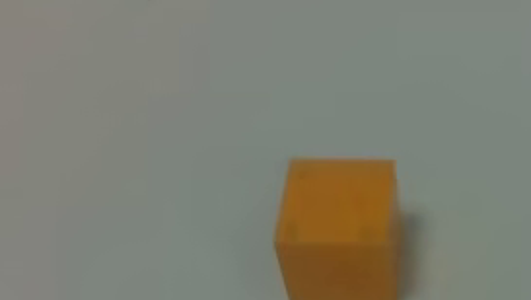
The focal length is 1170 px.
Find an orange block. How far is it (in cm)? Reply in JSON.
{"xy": [339, 228], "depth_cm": 41.1}
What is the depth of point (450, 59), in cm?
52.2
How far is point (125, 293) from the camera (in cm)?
45.2
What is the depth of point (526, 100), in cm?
50.3
